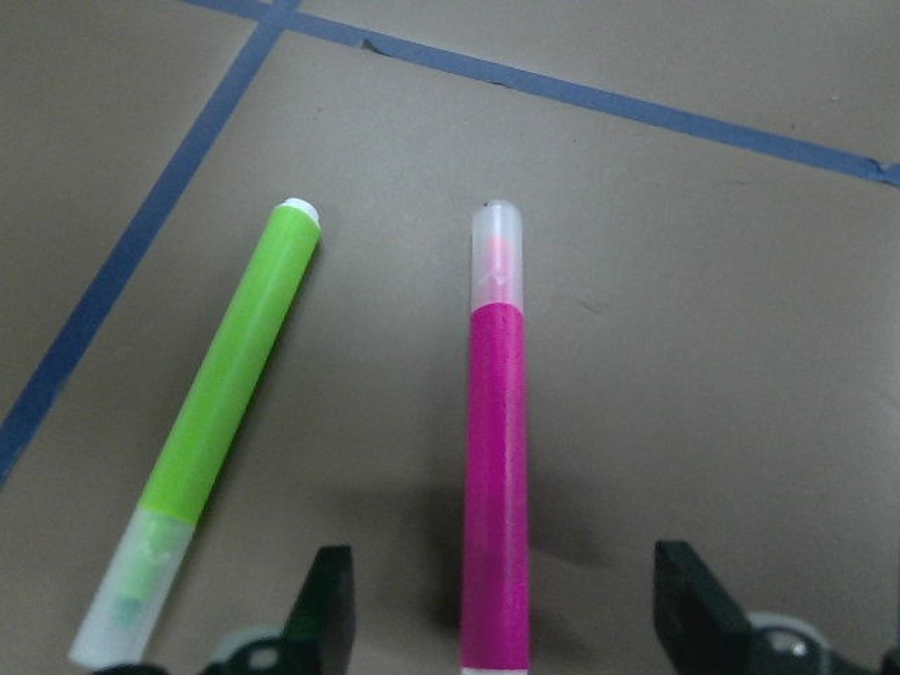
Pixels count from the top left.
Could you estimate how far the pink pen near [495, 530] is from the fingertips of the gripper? Right now, the pink pen is 0.4 inches from the gripper tips.
